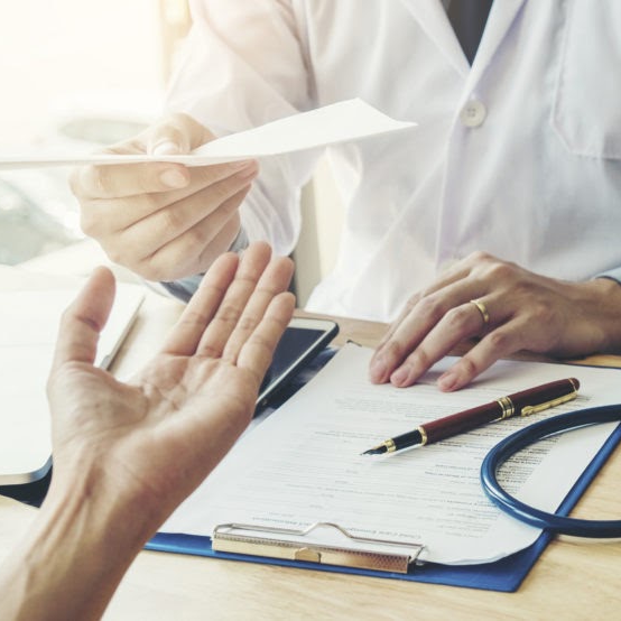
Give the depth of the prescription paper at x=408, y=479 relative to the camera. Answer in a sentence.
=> Its depth is about 0.946 meters.
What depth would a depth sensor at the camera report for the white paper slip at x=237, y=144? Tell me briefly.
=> Looks like 1.077 meters.
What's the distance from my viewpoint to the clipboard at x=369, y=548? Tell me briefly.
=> 0.862 meters from the camera.
